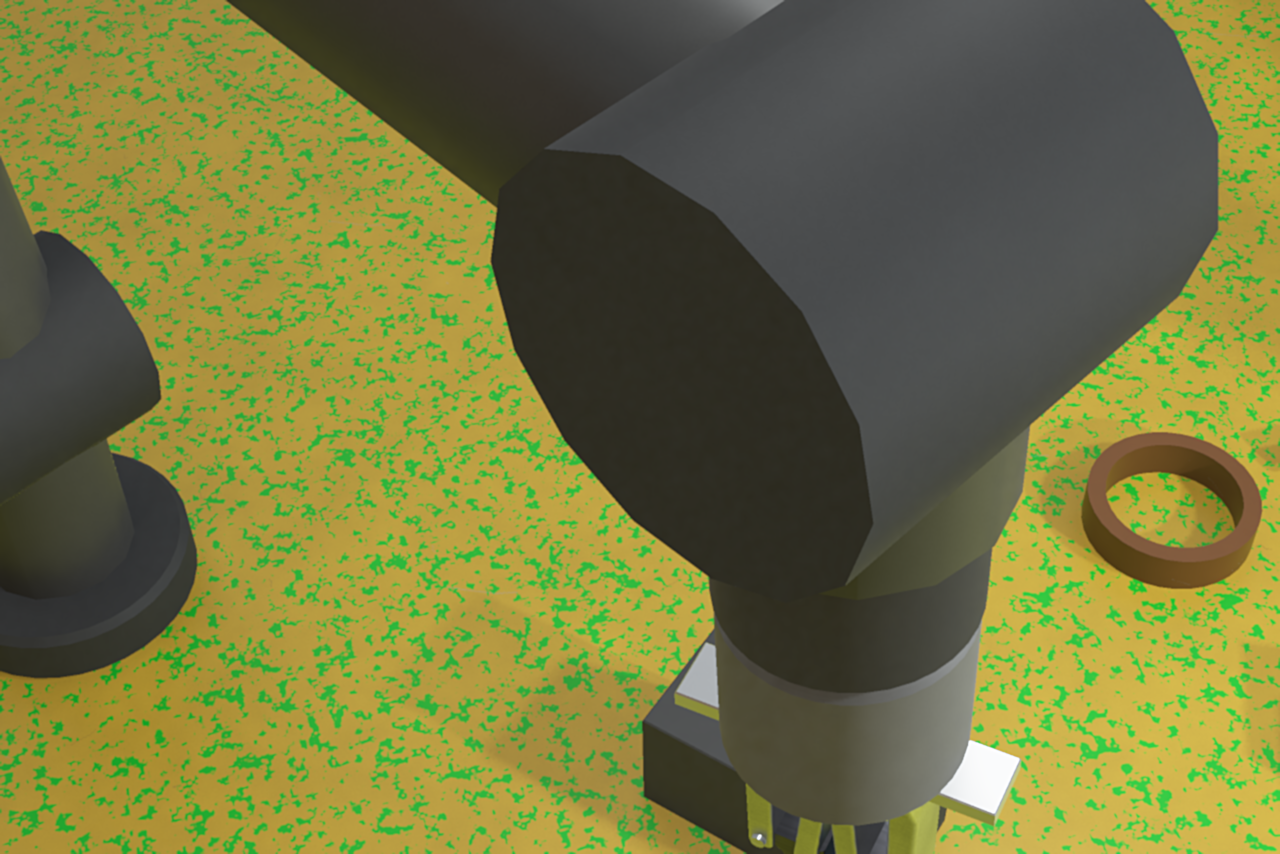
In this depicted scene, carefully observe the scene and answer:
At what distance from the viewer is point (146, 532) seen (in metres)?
1.09

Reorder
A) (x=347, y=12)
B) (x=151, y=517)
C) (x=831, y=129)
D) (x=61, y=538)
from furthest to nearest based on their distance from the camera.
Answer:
(x=151, y=517), (x=61, y=538), (x=347, y=12), (x=831, y=129)

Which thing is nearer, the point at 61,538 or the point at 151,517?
the point at 61,538

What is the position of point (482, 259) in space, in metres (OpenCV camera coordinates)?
(-0.102, -0.108, 1.286)

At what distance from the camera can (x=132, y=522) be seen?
1092 mm

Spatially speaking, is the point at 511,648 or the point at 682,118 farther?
the point at 511,648

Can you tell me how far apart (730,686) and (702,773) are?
455 millimetres

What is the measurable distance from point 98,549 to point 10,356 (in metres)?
0.15

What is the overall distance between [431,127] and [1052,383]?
0.15 meters

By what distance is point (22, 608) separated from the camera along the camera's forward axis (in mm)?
1052

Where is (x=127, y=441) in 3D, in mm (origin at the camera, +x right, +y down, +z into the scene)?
(-304, 9, 1181)

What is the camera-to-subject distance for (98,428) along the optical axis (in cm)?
98.7

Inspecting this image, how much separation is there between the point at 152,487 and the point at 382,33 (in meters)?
0.71

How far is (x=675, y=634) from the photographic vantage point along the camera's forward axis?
3.540 feet

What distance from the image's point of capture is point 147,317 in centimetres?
125.3

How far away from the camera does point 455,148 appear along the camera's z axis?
448 mm

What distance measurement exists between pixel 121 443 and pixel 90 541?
0.15m

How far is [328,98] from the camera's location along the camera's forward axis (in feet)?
4.60

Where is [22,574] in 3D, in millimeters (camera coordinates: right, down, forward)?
(-324, 77, 1042)

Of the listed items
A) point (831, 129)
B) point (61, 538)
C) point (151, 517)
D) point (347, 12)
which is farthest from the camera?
point (151, 517)

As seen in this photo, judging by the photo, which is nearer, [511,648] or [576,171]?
[576,171]

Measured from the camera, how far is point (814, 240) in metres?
0.36

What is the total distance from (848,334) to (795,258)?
0.02 m
